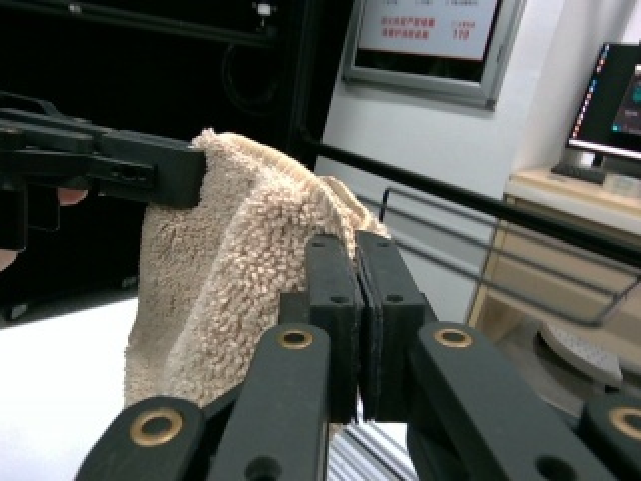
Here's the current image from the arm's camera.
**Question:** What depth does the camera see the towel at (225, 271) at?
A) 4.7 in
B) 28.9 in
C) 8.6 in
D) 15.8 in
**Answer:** A

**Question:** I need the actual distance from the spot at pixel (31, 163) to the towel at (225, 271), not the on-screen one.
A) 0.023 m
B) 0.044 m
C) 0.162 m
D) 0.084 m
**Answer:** D

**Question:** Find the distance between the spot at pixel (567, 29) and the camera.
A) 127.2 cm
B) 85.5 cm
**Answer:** A

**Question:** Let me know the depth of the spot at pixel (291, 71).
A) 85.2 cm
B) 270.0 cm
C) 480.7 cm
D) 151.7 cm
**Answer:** D

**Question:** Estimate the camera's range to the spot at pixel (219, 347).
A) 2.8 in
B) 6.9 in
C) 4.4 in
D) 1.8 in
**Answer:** C

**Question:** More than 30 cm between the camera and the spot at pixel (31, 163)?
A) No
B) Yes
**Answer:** A

